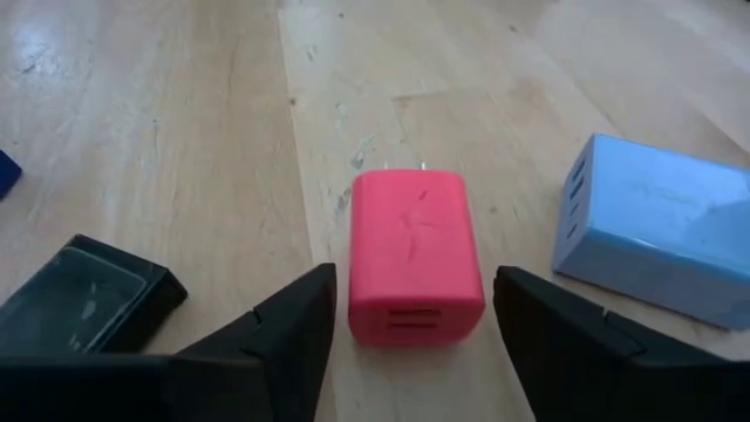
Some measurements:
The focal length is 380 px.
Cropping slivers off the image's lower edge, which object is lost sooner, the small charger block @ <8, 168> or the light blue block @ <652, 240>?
the light blue block
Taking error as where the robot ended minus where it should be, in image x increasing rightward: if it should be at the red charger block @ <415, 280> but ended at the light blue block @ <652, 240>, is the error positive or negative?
positive
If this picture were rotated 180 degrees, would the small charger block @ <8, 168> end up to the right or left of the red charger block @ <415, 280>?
right
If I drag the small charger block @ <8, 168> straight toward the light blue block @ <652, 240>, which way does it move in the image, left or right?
right
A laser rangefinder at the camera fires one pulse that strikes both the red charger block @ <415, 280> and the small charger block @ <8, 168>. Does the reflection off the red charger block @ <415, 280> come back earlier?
yes
